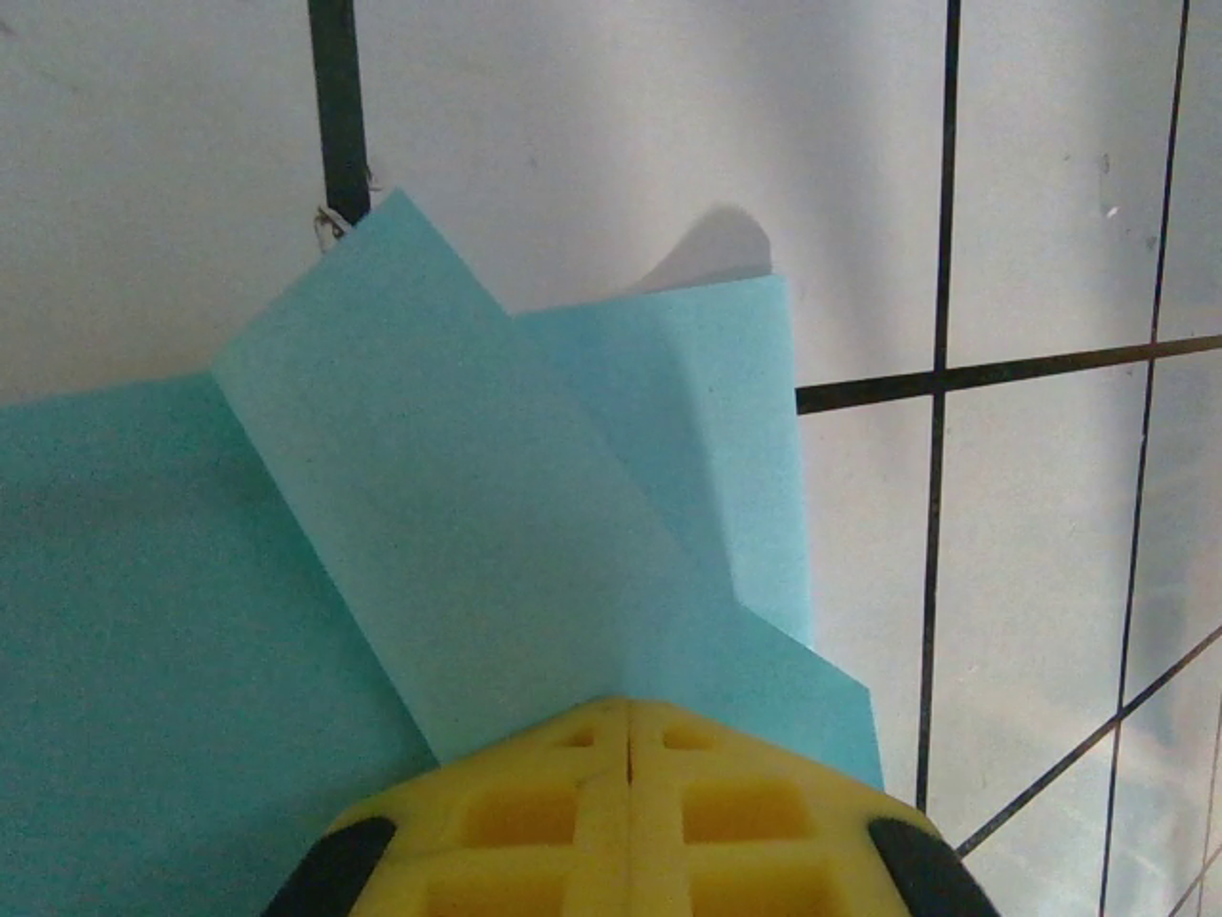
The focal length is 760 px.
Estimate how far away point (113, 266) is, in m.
0.06
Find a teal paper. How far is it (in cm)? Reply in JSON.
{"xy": [516, 583], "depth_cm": 8.0}
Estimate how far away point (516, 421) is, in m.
0.08
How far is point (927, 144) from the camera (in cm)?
11.9
